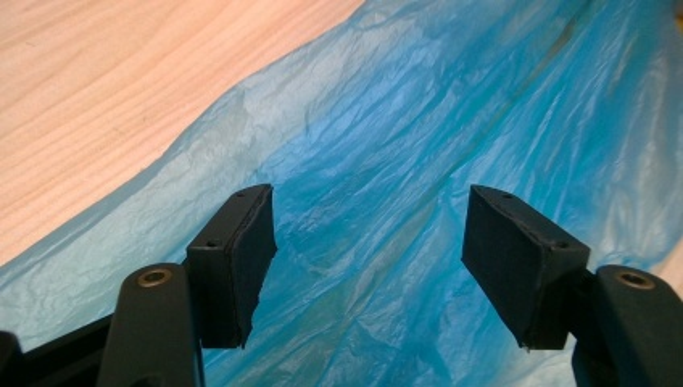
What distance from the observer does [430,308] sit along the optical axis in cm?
13.4

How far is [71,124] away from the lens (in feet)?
0.53

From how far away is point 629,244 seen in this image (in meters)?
0.14

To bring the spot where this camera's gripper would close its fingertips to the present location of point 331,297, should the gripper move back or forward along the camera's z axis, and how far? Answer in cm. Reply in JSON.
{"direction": "forward", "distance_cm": 2.2}

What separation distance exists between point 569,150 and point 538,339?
0.390 ft

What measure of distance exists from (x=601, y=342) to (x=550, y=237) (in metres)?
0.02

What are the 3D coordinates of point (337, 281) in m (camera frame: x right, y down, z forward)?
(-0.001, 0.034, 0.138)

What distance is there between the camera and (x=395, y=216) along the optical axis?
5.79 inches

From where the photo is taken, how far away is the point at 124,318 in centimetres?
5.8

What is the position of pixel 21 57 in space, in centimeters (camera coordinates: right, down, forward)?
(-16.3, -7.0, 17.8)

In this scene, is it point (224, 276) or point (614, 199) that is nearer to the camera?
point (224, 276)

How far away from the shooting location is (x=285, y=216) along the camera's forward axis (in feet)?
0.48

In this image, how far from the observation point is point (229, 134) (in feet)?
0.53

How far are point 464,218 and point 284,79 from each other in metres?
0.11

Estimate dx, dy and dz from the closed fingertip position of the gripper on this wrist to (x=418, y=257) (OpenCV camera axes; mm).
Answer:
(21, 18, 27)

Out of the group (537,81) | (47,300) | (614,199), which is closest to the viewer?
(47,300)

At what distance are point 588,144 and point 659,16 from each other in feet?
0.34

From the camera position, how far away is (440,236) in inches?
5.68

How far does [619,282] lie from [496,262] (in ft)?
0.08

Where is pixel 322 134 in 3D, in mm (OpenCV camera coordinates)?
(-8, -27, 163)

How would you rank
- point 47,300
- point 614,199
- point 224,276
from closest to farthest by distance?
point 224,276 < point 47,300 < point 614,199

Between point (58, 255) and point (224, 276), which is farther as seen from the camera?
point (58, 255)

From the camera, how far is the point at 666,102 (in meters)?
0.17

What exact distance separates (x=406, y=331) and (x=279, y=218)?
6.6 cm

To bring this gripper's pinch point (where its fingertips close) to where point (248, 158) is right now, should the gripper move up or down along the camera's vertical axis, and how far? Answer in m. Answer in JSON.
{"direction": "up", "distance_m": 0.023}

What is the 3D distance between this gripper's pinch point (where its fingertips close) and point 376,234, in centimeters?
3.3

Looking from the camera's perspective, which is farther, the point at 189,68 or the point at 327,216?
the point at 189,68
